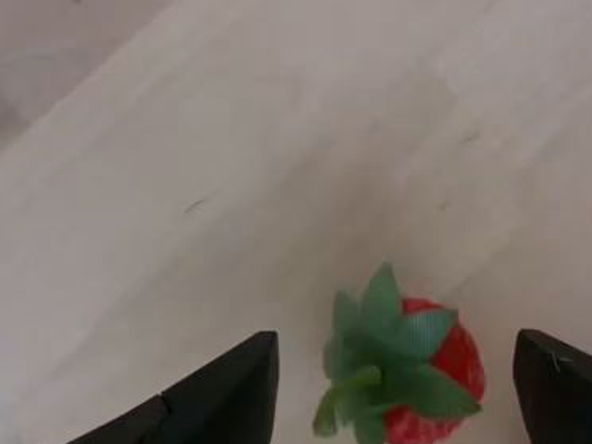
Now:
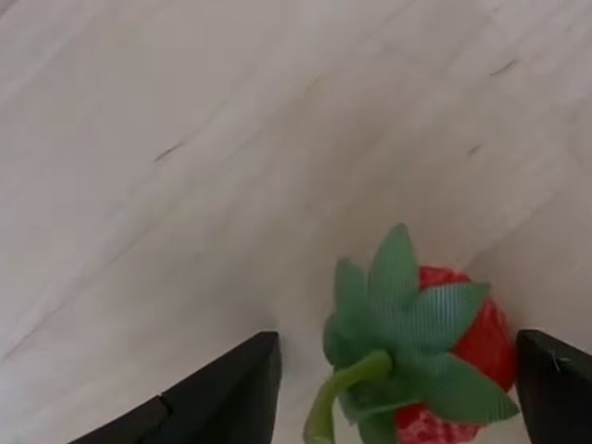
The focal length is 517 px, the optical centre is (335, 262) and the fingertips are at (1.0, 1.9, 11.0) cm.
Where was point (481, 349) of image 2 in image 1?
[453, 362]
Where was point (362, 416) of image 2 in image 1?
[357, 415]
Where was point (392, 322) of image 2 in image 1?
[380, 341]
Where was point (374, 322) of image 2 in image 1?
[366, 341]
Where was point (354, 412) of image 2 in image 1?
[350, 413]
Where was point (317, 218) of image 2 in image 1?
[316, 258]
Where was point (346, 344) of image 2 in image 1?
[342, 359]
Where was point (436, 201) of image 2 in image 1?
[414, 244]
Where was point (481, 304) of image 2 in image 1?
[451, 327]
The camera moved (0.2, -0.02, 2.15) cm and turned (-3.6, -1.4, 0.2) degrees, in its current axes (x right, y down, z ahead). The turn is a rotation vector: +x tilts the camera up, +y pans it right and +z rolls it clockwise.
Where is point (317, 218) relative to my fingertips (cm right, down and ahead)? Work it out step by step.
In image 1: (316, 258)
Lens distortion: small
Without the rotation = (316, 258) rotated by (3.6, 1.4, -0.2) degrees = (329, 226)
Parallax in x = 329 − 317 = 12 px
Pixels from centre = 329 − 335 = -6 px
Depth = (focal length × move right − pixels from centre × move ahead) ÷ parallax = (517 × 0.2 − (-6) × 2.15) ÷ 12 = (103.4 − (-12.9)) ÷ 12 = 116.3 ÷ 12 = 9.7 cm
Right of the camera = (x − centre x) × depth ÷ focal length = (317 − 335) × 9.7 ÷ 517 = -0.3 cm
Down from the camera = (y − centre y) × depth ÷ focal length = (218 − 262) × 9.7 ÷ 517 = -0.8 cm
From the fingertips = (right, down, depth) − fingertips = (-0.3, -0.8, 9.7) − (1.0, 1.9, 11.0) = (-1.3, -2.7, -1.3) cm
Between the fingers? no
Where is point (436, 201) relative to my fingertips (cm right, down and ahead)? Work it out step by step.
In image 1: (414, 244)
Lens distortion: small
Without the rotation = (414, 244) rotated by (3.6, 1.4, -0.2) degrees = (427, 211)
Parallax in y = 211 − 201 = 10 px
Pixels from centre = 211 − 262 = -51 px
Depth = (focal length × move down − pixels from centre × move ahead) ÷ parallax = (517 × (-0.02) − (-51) × 2.15) ÷ 10 = (-10.34 − (-109.65)) ÷ 10 = 99.31 ÷ 10 = 9.9 cm
Right of the camera = (x − centre x) × depth ÷ focal length = (436 − 335) × 9.9 ÷ 517 = 1.9 cm
Down from the camera = (y − centre y) × depth ÷ focal length = (201 − 262) × 9.9 ÷ 517 = -1.2 cm
From the fingertips = (right, down, depth) − fingertips = (1.9, -1.2, 9.9) − (1.0, 1.9, 11.0) = (0.9, -3.1, -1.1) cm
Between the fingers? no
